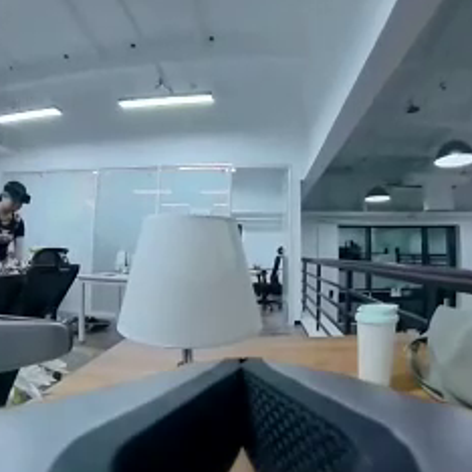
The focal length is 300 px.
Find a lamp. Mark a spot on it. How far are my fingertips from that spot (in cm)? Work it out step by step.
Where the fingertips would meet: pixel (226, 352), depth ≈ 10.7 cm
Lamp: pixel (188, 297), depth ≈ 35.9 cm
Ahead = object depth - fingertip depth = 35.9 - 10.7 = 25.2 cm
Right of the fingertips ≈ -6.2 cm
Down from the fingertips ≈ 5.5 cm
Distance = √(ahead² + right² + down²) = √(25.2² + (-6.2)² + 5.5²) = 26.5 cm
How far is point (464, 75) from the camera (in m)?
3.124
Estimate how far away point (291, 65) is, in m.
3.810
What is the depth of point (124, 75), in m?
4.013
